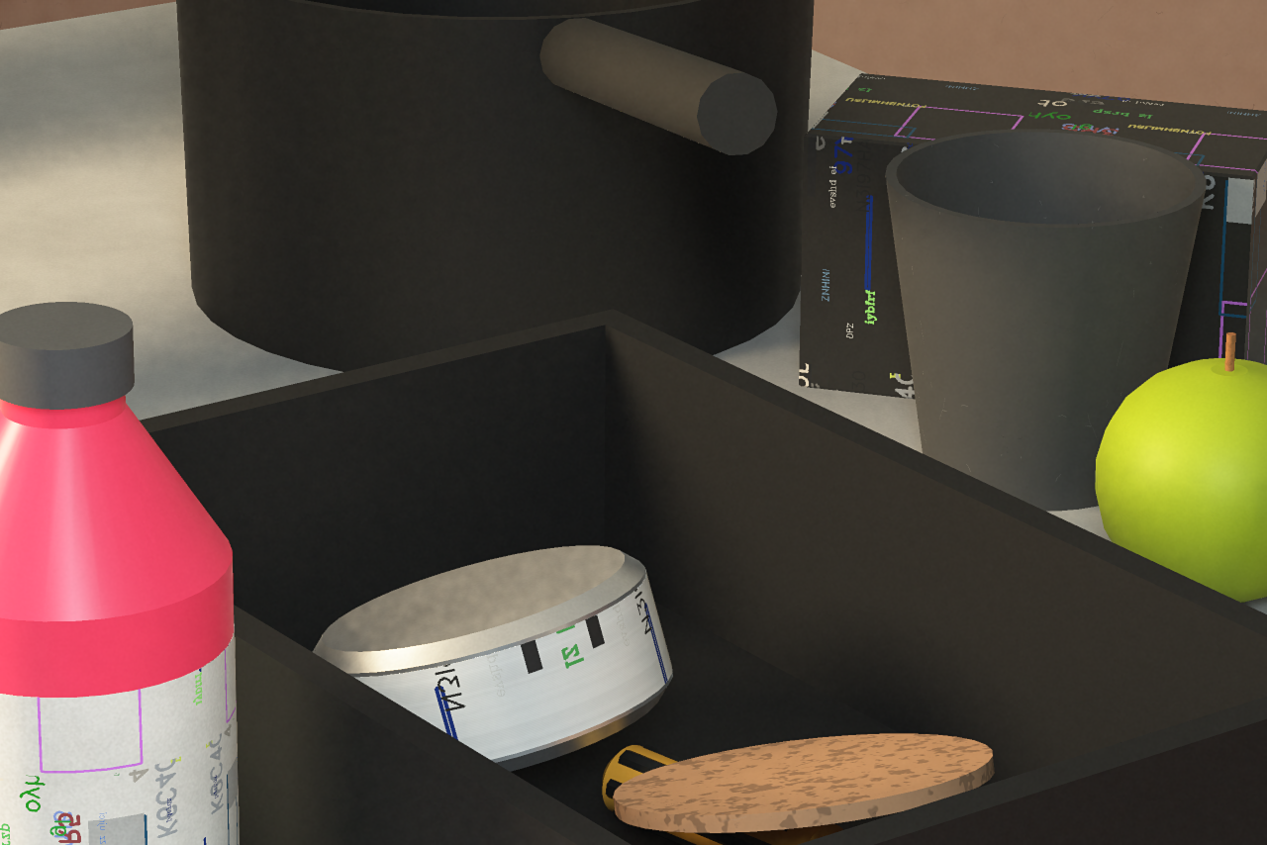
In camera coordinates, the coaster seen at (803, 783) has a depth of 1.1 m.
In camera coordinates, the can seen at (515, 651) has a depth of 1.2 m.
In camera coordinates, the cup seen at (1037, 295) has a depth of 1.4 m.
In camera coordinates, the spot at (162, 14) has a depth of 1.9 m.
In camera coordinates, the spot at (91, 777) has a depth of 1.0 m.
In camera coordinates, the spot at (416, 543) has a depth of 1.3 m.
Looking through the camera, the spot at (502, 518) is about 1.3 m away.
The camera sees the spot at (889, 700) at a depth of 1.3 m.
